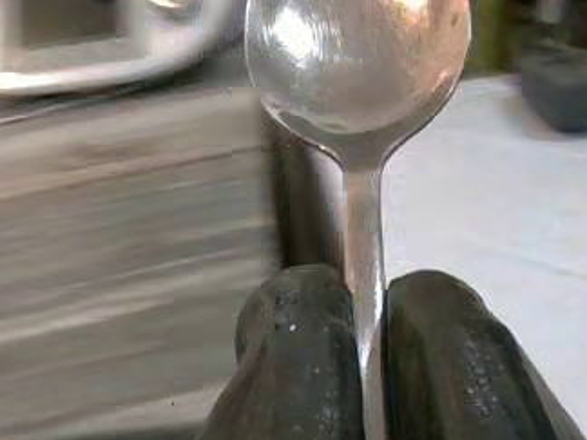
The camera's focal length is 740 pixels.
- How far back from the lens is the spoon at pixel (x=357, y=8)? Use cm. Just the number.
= 12.4
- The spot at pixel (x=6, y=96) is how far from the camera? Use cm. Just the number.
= 63.8
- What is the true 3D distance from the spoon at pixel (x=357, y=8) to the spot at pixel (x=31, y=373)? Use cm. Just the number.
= 21.1
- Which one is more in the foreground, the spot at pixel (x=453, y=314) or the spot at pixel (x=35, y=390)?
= spot at pixel (x=453, y=314)
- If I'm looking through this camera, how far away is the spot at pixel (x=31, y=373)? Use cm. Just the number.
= 27.7
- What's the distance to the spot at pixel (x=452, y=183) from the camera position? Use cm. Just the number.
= 38.6
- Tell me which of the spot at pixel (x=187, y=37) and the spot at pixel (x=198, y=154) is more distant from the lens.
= spot at pixel (x=187, y=37)
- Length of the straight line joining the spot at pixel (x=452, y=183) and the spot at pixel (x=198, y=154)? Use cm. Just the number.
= 16.2
